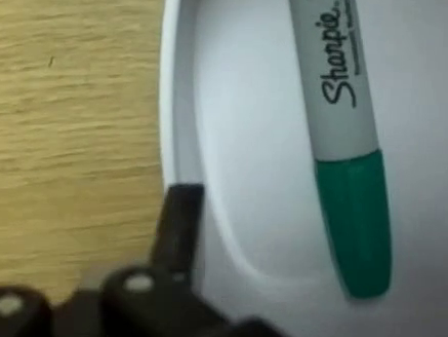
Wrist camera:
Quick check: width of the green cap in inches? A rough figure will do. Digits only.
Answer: 1
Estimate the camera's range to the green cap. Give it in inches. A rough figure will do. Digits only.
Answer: 10
